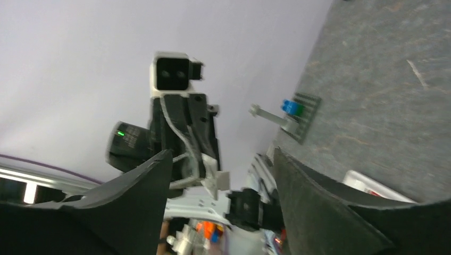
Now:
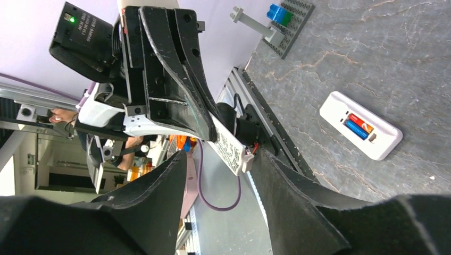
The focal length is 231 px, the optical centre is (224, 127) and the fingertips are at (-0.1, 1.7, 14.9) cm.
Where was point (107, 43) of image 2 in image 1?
[144, 144]
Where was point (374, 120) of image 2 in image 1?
[394, 197]
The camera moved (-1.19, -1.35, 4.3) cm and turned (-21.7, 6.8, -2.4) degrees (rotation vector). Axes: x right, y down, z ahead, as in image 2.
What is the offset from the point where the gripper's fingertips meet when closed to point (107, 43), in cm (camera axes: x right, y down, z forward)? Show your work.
Same point in image 1: (144, 144)
Lens distortion: small
Without the rotation = (144, 144) rotated by (21.7, -6.8, 2.4) degrees = (108, 48)
Parallax in y = 48 − 43 = 5 px, too small to triangulate
Estimated depth ≈ 24.9 cm
Right of the camera ≈ -12.8 cm
Down from the camera ≈ -9.2 cm
Offset = (right, down, depth) − fingertips = (-12.8, -9.2, 24.9) − (-0.1, 1.7, 14.9) = (-12.7, -10.9, 10.0) cm
Would the fingertips close on that exact spot? no
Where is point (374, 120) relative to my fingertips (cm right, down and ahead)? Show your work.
Same point in image 1: (394, 197)
Lens distortion: small
Without the rotation = (394, 197) rotated by (21.7, -6.8, 2.4) degrees = (348, 111)
Parallax in x = 348 − 374 = -26 px
Pixels from centre = 348 − 224 = 124 px
Depth = (focal length × move right − pixels from centre × move ahead) ÷ parallax = (231 × (-1.19) − 124 × 4.3) ÷ (-26) = (-274.89 − 533.2) ÷ (-26) = -808.09 ÷ (-26) = 31.1 cm
Right of the camera ≈ 20.4 cm
Down from the camera ≈ -1.0 cm
Offset = (right, down, depth) − fingertips = (20.4, -1.0, 31.1) − (-0.1, 1.7, 14.9) = (20.5, -2.7, 16.2) cm
Would the fingertips close on that exact spot? no
